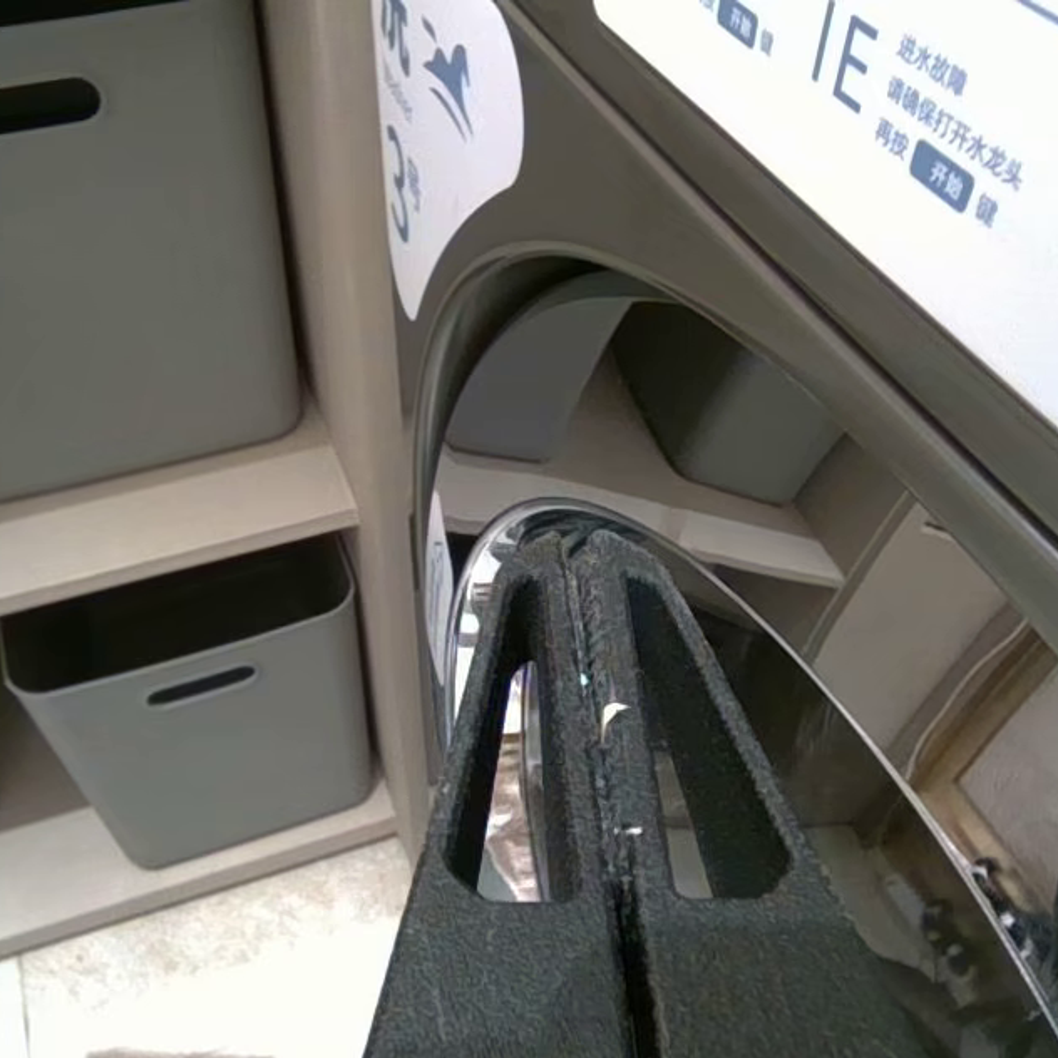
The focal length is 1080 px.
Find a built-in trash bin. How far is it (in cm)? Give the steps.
Pixel: (183, 675)
Endpoints: (54, 749), (360, 670)
Size in the image = sqrt((360 - 54)^2 + (749 - 670)^2) = 316 px
True size: about 24.1 cm
Depth = focal length * true size / size in the image = 1080 * 24.1 / 316 = 82.4 cm
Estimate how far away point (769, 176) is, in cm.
17.3
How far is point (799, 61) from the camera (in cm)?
15.9
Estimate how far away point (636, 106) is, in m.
0.201
